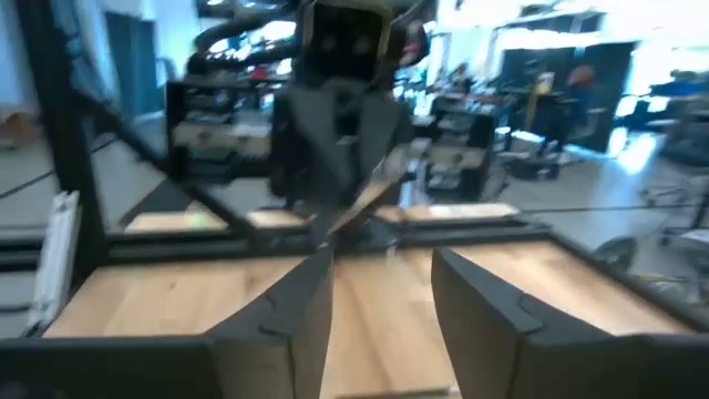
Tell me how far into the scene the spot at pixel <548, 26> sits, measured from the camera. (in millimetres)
4493 millimetres.
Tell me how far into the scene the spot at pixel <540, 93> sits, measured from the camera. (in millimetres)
4173 millimetres.
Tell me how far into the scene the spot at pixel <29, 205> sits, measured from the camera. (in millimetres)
2639 millimetres.
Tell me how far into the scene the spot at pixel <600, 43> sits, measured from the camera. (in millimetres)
4307 millimetres.
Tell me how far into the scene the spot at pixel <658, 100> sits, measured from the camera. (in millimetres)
4150 millimetres.
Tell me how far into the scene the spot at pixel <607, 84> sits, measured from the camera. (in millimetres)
4394 millimetres.
